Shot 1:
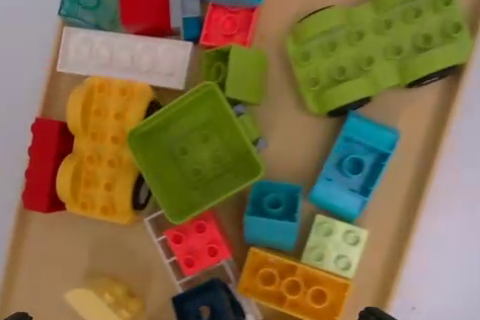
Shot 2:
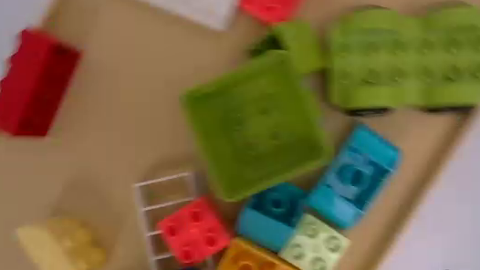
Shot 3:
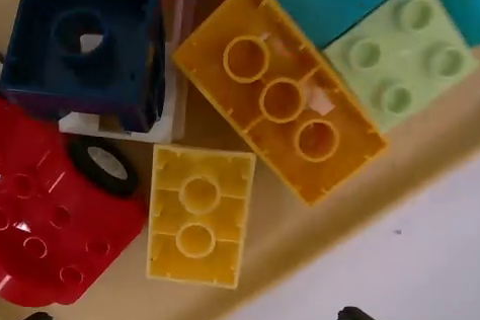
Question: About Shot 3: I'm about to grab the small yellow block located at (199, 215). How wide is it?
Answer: The small yellow block located at (199, 215) is approximately 32 millimetres in width.

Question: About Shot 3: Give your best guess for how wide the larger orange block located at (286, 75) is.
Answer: The real width of the larger orange block located at (286, 75) is roughly 31 millimetres.

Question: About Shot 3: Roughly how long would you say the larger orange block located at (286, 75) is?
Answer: The length of the larger orange block located at (286, 75) is about 63 millimetres.

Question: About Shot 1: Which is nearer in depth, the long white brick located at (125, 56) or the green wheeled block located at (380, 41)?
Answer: Checking the long white brick located at (125, 56) against the green wheeled block located at (380, 41), the one with less depth is the green wheeled block.

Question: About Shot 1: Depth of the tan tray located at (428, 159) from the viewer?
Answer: Seen from the camera, the tan tray located at (428, 159) lies at a depth of 245 millimetres.

